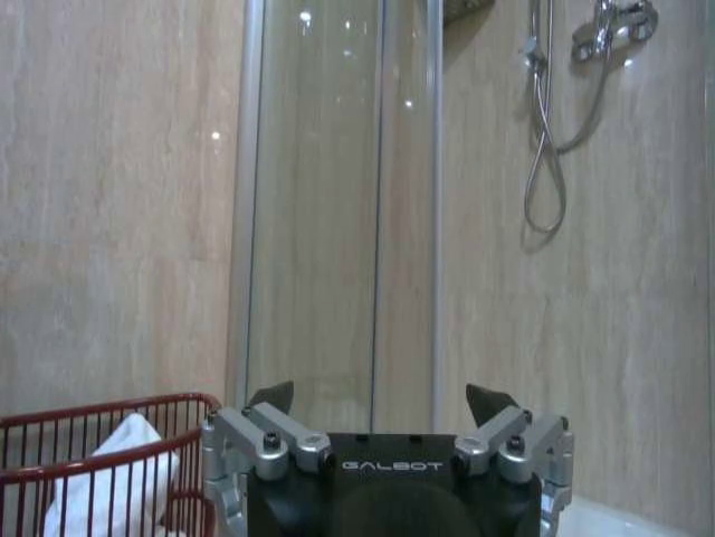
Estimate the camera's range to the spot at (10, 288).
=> 43.6 centimeters, roughly.
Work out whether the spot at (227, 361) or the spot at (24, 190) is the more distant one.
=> The spot at (227, 361) is farther.
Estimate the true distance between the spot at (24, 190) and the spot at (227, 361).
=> Just about 30.5 centimeters.
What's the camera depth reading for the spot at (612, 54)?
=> About 60.6 centimeters.
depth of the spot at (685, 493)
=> I'd estimate 53.3 centimeters.
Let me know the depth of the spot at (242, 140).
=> Roughly 60.6 centimeters from the viewpoint.
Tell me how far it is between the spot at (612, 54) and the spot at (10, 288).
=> Close to 90.9 centimeters.
